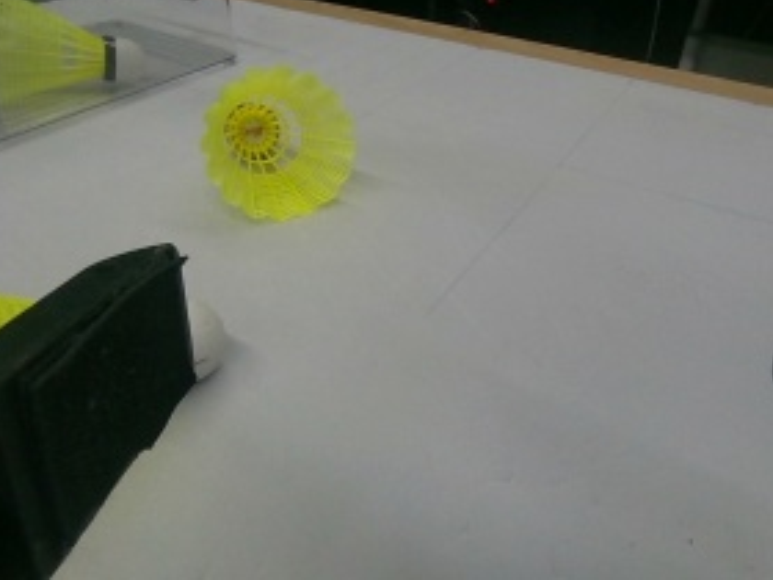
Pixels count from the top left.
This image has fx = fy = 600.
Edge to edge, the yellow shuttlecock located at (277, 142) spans 6.2 cm.
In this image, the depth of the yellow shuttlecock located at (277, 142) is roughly 26.6 cm.
